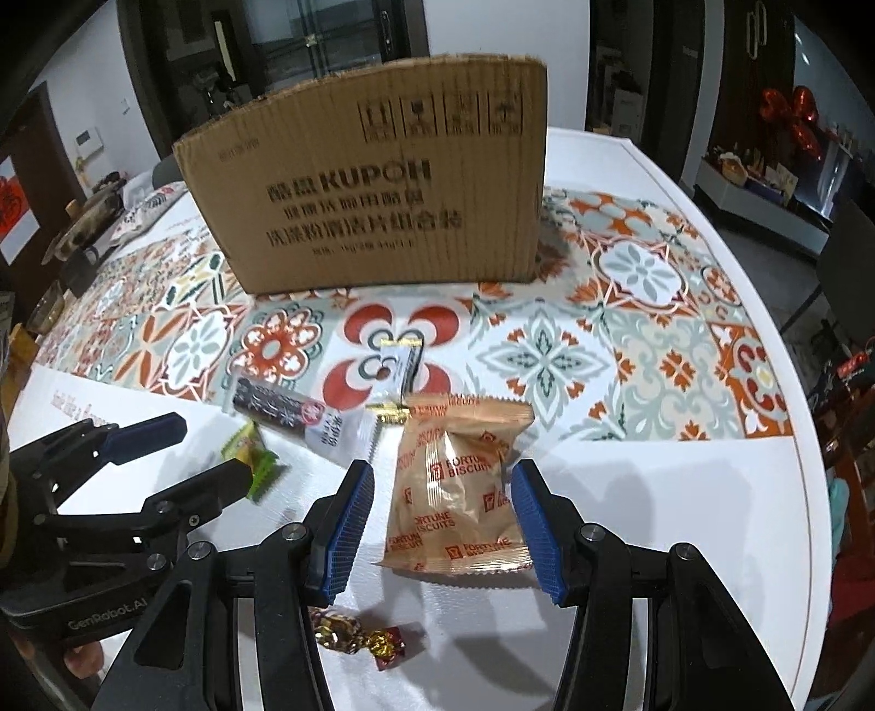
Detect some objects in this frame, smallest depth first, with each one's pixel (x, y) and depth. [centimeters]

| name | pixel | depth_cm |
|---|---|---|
| gold wrapped candy | [334, 631] | 10.4 |
| orange biscuit packet | [450, 512] | 11.8 |
| brown cardboard box | [431, 169] | 15.8 |
| clear plastic snack packet | [340, 437] | 16.2 |
| gold wrapped candy | [388, 412] | 17.5 |

